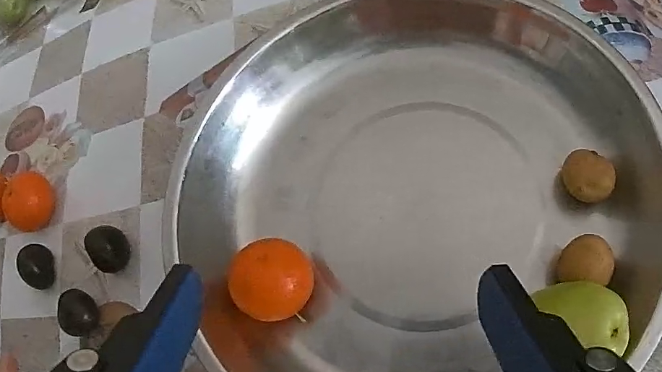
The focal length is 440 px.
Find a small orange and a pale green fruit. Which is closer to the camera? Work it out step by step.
Small orange: at (269, 272), depth ≈ 17.8 cm
Pale green fruit: at (594, 312), depth ≈ 12.8 cm
Depths: 12.8 < 17.8
Closer: pale green fruit
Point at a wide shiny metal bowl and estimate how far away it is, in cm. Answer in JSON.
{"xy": [397, 132], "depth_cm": 22.7}
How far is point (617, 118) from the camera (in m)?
0.183
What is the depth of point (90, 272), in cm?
23.1
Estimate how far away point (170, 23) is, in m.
0.305
